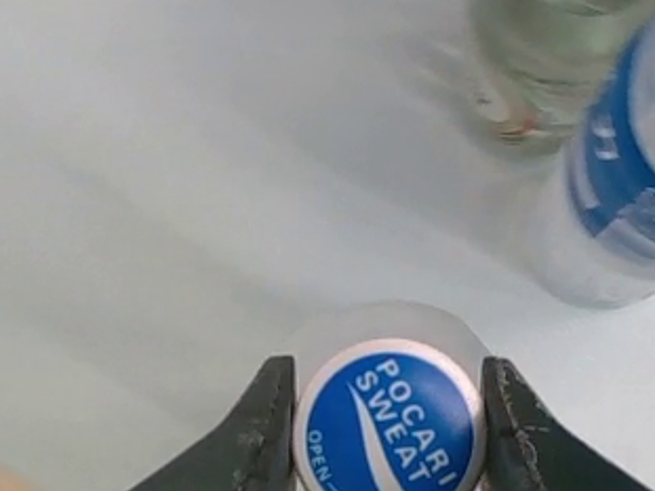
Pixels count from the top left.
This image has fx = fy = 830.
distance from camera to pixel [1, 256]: 14.7 inches
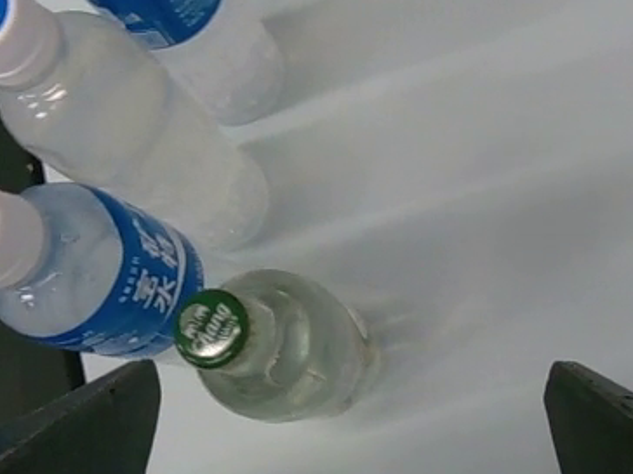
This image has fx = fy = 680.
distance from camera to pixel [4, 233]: 8.3 inches
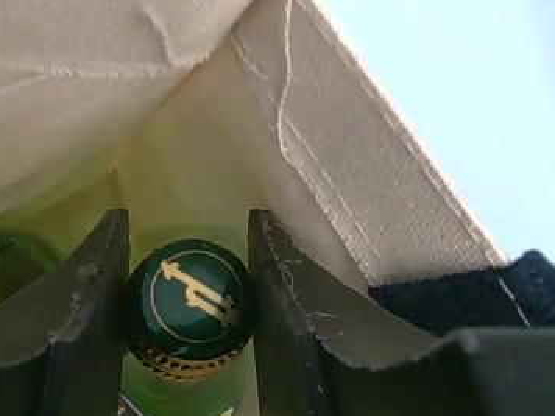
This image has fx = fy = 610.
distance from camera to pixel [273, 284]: 4.1 inches
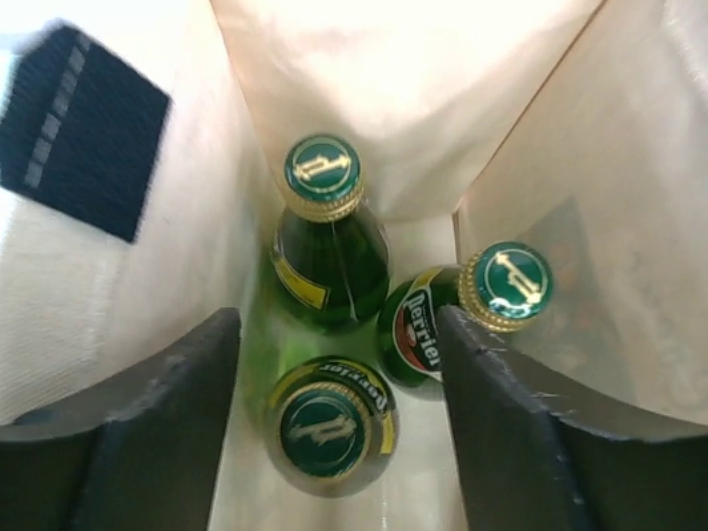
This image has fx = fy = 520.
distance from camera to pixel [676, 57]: 5.3 inches
